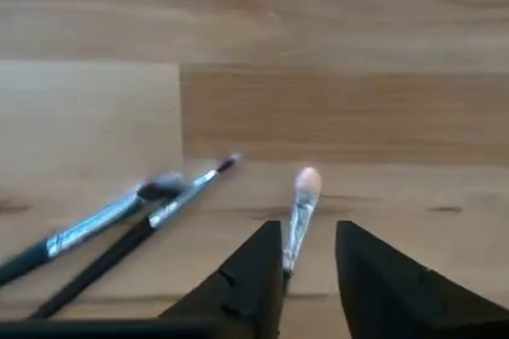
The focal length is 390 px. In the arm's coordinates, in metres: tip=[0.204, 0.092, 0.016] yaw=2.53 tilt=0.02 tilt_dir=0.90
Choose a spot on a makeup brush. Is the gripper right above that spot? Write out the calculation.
Makeup brush: at (309, 177)
Where the gripper would land: (306, 186)
Offset right in the image ≈ 0.001 m
Offset up in the image ≈ 0.003 m
Image right, in the arm's axes = (cos(yaw), sin(yaw)) = (cos(2.53), sin(2.53)) = (-0.819, 0.574)
Image up, in the arm's axes = (-sin(yaw), cos(yaw)) = (-0.574, -0.819)
Move = offset right × image right + offset up × image up = 0.001 × (-0.819, 0.574) + 0.003 × (-0.574, -0.819) = (-0.003, -0.002) m
Goal = tip + move = (0.204, 0.092) + (-0.003, -0.002) = (0.201, 0.090) m
Distance to move = √((-0.003)² + (-0.002)²) = 0.004 m
Lined up (within 0.02 m)? 0.004 < 0.02, so yes
